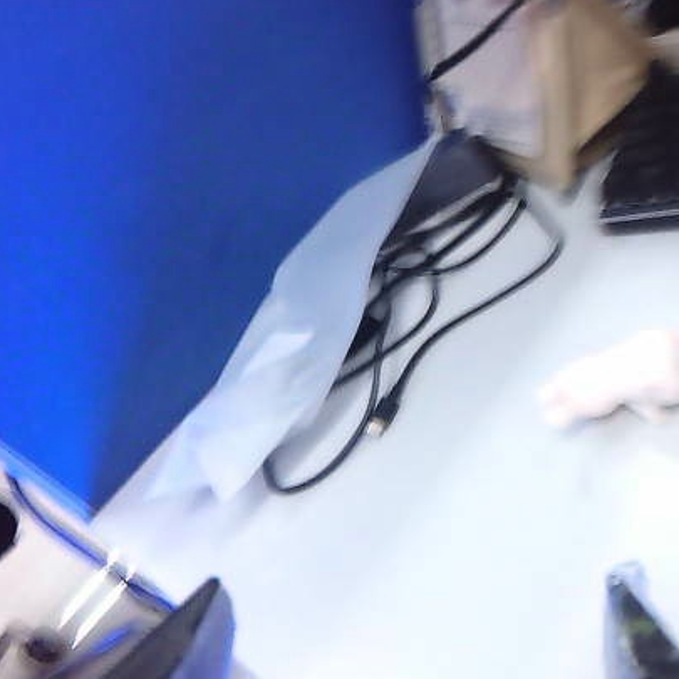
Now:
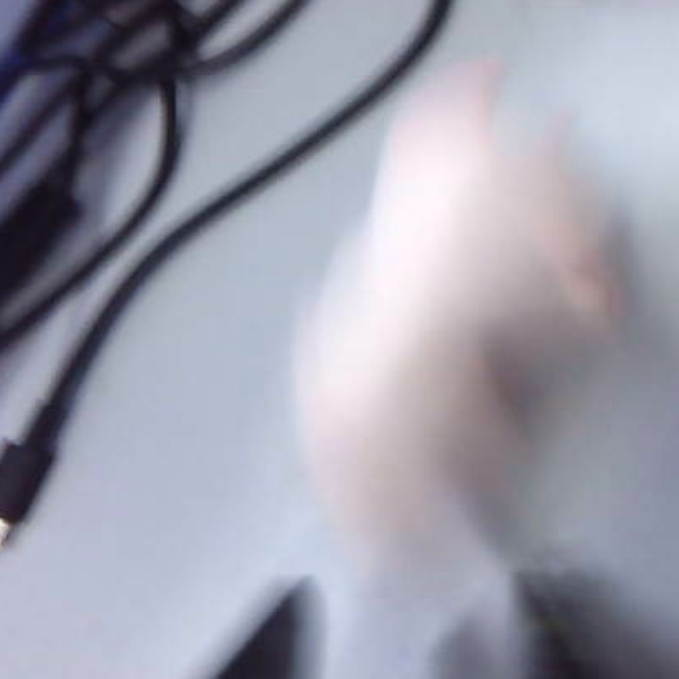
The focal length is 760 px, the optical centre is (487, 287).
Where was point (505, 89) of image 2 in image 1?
[583, 274]
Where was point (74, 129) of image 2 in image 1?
[380, 294]
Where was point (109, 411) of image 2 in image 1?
[422, 387]
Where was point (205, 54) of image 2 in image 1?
[442, 266]
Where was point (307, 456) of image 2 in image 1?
[518, 382]
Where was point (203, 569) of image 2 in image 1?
[480, 418]
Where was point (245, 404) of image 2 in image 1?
[488, 374]
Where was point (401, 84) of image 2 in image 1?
[541, 274]
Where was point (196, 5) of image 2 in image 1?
[432, 248]
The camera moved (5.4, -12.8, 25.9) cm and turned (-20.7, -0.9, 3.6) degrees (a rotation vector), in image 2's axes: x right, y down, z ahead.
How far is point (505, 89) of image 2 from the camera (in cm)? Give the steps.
Match in image 1: (583, 274)
Lens distortion: small
With the camera's turn undone = (583, 274) rotated by (20.7, 0.9, -3.6) degrees = (593, -23)
Disparity in y = -23 - 89 = -112 px
Pixels from centre = -23 - 287 = -310 px
Depth = (focal length * move down - pixels from centre * move ahead) / disparity = (760 * (-12.8) - (-310) * 25.9) / (-112) = (-9728 - (-8029)) / (-112) = -1699 / (-112) = 15.2 cm
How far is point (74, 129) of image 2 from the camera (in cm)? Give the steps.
Match in image 1: (380, 294)
Lens distortion: small
With the camera's turn undone = (380, 294) rotated by (20.7, 0.9, -3.6) degrees = (377, 15)
Disparity in x = 377 - 74 = 303 px
Pixels from centre = 377 - 487 = -110 px
Depth = (focal length * move right - pixels from centre * move ahead) / disparity = (760 * 5.4 - (-110) * 25.9) / 303 = (4104 - (-2849)) / 303 = 6953 / 303 = 22.9 cm
